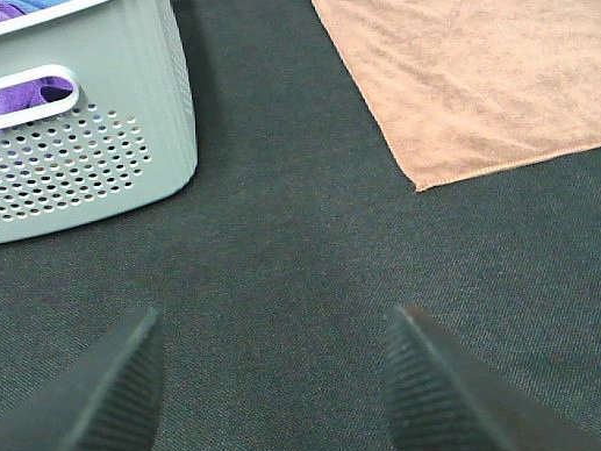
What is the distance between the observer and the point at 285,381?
374mm

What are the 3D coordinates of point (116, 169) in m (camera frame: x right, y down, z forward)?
(-0.136, -0.042, 0.419)

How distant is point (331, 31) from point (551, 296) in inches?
13.76

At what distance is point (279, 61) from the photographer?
0.577 m

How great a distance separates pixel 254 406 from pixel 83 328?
0.450 ft

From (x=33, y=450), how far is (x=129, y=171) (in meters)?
0.376

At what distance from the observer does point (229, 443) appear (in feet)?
1.157

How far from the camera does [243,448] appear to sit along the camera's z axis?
0.350 meters

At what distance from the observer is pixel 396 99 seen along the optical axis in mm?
530

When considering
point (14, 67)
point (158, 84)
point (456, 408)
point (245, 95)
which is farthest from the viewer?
point (245, 95)

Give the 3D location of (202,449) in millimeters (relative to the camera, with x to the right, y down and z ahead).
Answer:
(-59, 134, 351)

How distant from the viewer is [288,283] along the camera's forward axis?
0.418 m

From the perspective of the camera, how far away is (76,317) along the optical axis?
0.411m

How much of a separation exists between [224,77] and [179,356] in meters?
0.297

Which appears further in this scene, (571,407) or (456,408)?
(571,407)

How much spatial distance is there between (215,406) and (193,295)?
0.274ft

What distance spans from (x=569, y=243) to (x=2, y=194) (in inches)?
16.04

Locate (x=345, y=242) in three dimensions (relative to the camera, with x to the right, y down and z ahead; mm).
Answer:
(34, 13, 437)

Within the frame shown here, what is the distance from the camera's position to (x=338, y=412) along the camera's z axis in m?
0.361

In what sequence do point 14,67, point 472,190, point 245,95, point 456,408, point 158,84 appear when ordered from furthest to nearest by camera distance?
point 245,95 > point 472,190 > point 158,84 > point 14,67 > point 456,408

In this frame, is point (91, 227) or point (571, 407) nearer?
point (571, 407)

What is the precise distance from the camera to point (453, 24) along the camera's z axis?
59.1 cm

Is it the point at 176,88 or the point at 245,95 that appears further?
the point at 245,95
